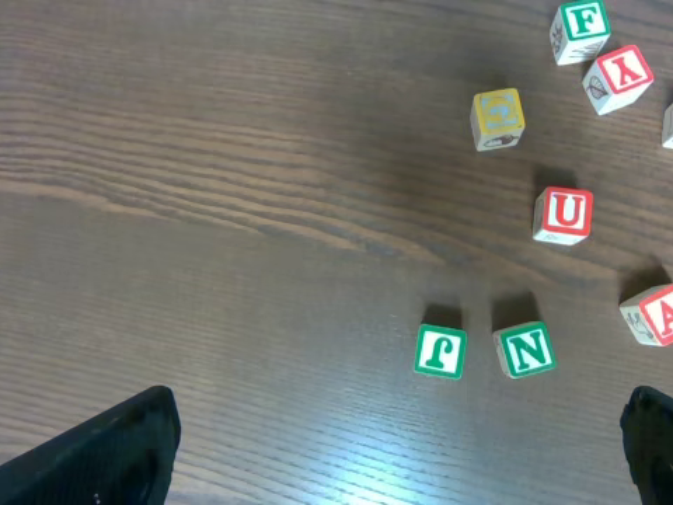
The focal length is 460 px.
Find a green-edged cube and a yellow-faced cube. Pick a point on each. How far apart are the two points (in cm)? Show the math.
Green-edged cube: pixel (440, 352), depth ≈ 28.6 cm
Yellow-faced cube: pixel (497, 112), depth ≈ 31.1 cm
Offset across the image ≈ 16.4 cm
Depth offset = 31.1 - 28.6 = 2.5 cm
Distance = sqrt(offset across the image^2 + depth offset^2) = sqrt(16.4^2 + 2.5^2) = 16.6 cm
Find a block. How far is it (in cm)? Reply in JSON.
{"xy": [581, 25], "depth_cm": 31.9}
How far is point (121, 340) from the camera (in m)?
0.332
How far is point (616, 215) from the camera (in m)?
0.324
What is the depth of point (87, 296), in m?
0.340
